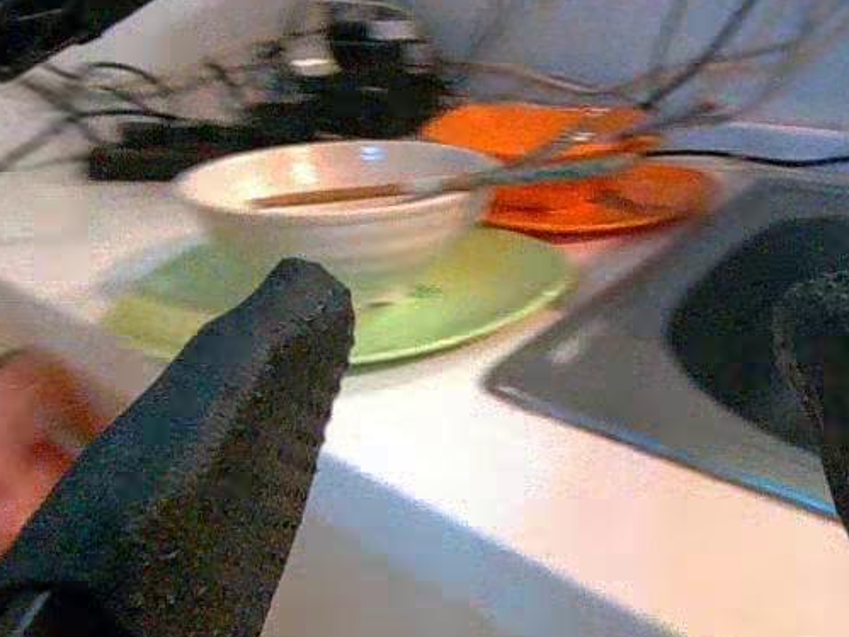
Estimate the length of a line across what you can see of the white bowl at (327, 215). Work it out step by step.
True size ≈ 13.0 cm
Opposite edges: (198, 215), (480, 215)
Size in the image = 480 − 198 = 282 px
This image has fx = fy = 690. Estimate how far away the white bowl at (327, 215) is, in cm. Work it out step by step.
Distance from the camera = focal length × true size ÷ size in the image = 690 × 13.0 ÷ 282 = 31.8 cm
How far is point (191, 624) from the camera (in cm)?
5.9
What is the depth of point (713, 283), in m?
0.430
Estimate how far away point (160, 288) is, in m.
0.371
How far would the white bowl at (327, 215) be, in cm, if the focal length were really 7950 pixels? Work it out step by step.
Distance from the camera = focal length × true size ÷ size in the image = 7950 × 13.0 ÷ 282 = 366.5 cm
